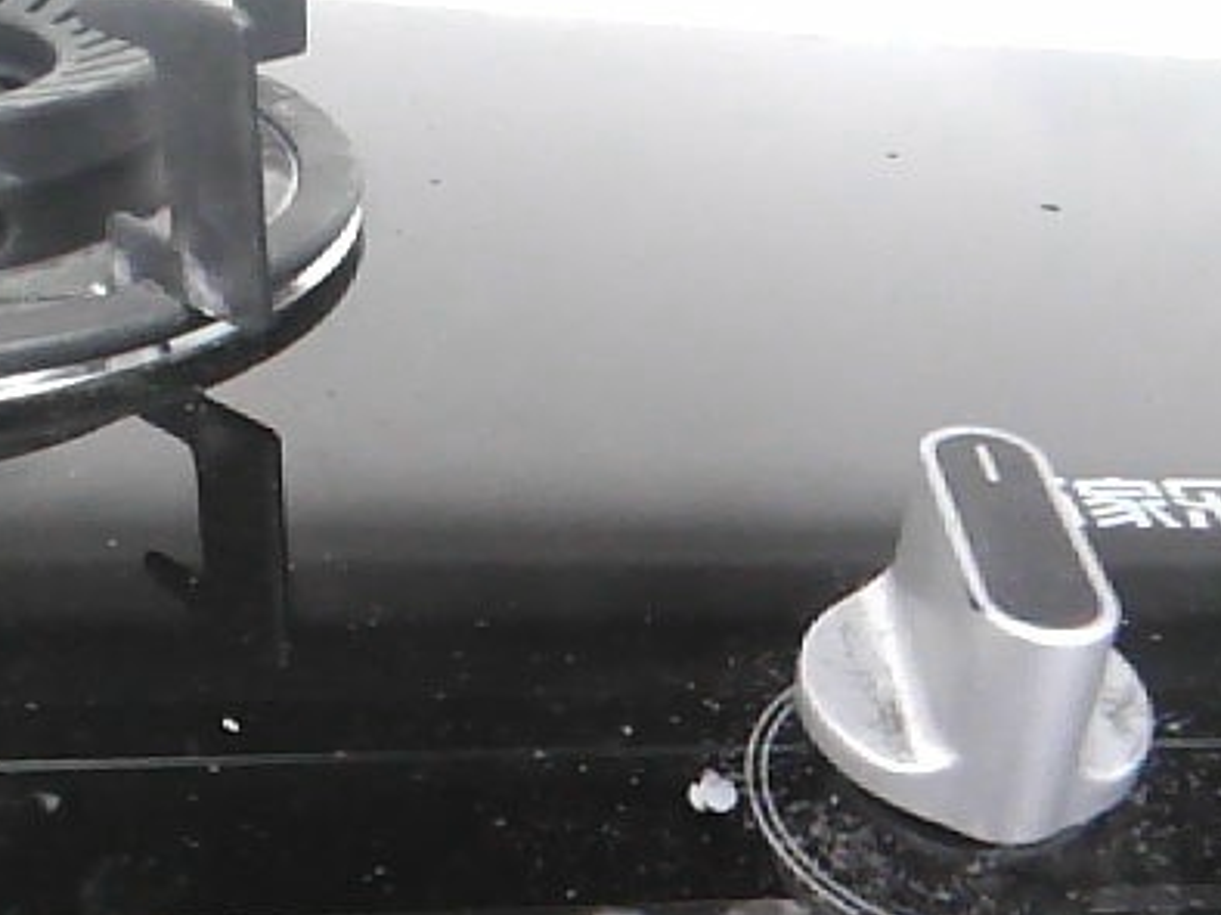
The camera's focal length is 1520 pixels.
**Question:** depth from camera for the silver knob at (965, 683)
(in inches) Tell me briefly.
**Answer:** In this image, the depth of the silver knob at (965, 683) is roughly 6.4in.

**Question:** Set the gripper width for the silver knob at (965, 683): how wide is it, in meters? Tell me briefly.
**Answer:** The real width of the silver knob at (965, 683) is roughly 0.036m.

